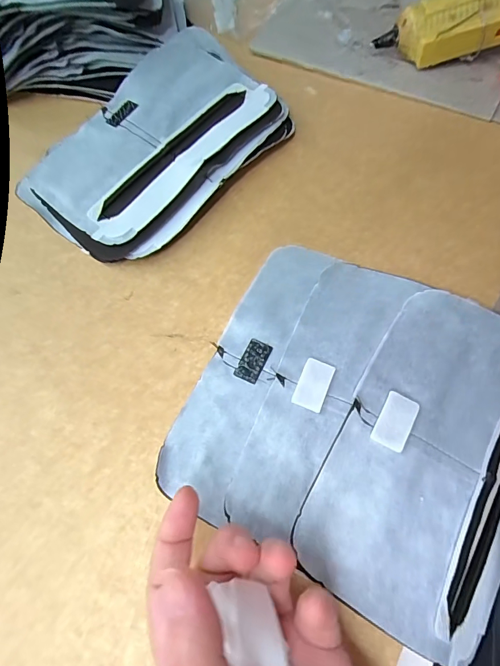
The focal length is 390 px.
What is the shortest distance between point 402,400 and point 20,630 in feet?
0.803

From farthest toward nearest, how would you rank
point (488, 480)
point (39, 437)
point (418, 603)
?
point (39, 437) → point (488, 480) → point (418, 603)

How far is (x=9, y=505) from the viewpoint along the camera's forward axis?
230 mm

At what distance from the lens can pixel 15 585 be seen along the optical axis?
0.699ft

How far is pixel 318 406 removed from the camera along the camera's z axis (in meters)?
0.241

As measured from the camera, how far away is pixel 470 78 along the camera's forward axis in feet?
1.162

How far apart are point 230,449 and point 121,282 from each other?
148mm

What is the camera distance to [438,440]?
0.229 metres

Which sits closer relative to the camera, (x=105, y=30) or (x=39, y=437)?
(x=39, y=437)

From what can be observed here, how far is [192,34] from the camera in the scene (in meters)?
0.362

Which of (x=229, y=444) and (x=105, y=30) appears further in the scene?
(x=105, y=30)

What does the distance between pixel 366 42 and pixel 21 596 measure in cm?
52.2

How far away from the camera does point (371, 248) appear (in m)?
0.292

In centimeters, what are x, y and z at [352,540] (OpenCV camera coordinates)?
(5.5, 11.2, 21.1)

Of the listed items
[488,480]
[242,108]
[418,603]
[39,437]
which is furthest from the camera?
[242,108]

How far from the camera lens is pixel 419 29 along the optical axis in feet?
1.107

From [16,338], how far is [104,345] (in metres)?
0.063

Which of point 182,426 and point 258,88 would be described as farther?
point 258,88

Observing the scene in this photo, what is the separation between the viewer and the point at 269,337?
0.875 feet

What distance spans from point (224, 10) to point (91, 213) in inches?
10.60

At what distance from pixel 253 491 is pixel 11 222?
0.280 meters

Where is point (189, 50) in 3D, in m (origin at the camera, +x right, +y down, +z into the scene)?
(-0.055, -0.256, 0.353)

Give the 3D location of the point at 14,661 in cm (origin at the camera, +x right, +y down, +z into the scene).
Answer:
(-12.1, 16.9, 20.0)
